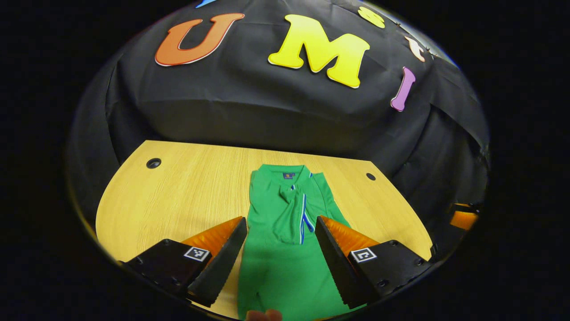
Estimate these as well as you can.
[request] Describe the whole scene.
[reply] A green collared shirt lies partly folded on a light wood-coloured table, with the two jaws of a gripper reaching in from the bottom. Behind the table is a black backdrop decorated with colourful letters. The view is through a wide, rounded lens, so the corners are black.
[request] How far from the camera would you say the wooden table at (187, 196) is? In centimetres, please. A rough figure will do.
[reply] 27 cm.
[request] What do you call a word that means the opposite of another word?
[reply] It is called an antonym.
[request] Please determine whether the point at (202, 215) is closer to the camera than the point at (292, 185).
[reply] yes
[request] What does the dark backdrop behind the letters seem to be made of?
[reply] It seems to be made of black fabric.
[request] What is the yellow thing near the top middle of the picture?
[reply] It is a large letter M.
